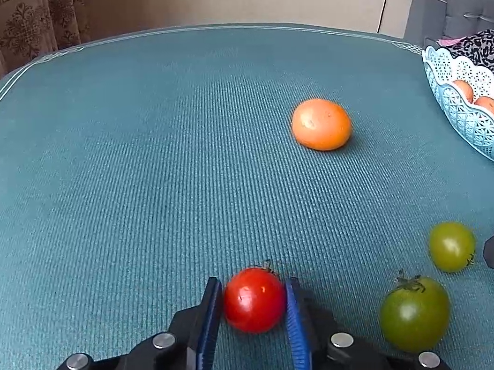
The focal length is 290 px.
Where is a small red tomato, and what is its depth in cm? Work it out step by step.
Location: (254, 293)
Opposite edges: (254, 267), (254, 333)
Apparent size = 333 − 267 = 66 px
Actual size ≈ 2.7 cm
Depth = focal length × actual size / apparent size = 290 × 2.7 / 66 = 11.9 cm
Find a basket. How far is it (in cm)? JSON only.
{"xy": [476, 120], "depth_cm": 18.3}
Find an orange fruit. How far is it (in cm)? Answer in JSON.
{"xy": [322, 126], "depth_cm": 17.8}
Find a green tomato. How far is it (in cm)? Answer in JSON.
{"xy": [413, 316], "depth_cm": 9.9}
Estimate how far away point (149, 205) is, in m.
0.157
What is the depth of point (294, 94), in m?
0.249
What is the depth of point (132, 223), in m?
0.149
